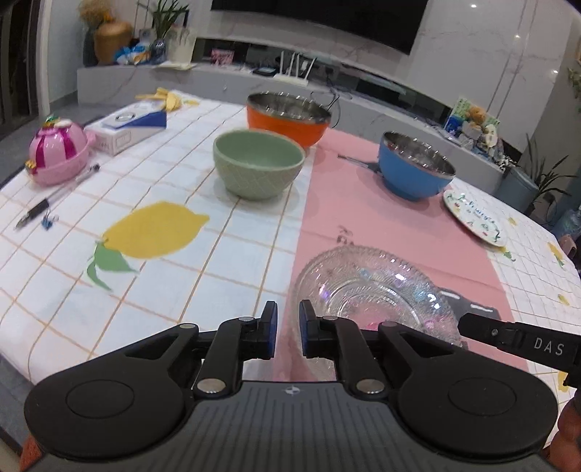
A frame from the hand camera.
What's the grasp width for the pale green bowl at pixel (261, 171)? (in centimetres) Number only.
8.4

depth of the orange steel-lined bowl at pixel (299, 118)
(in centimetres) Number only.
32.0

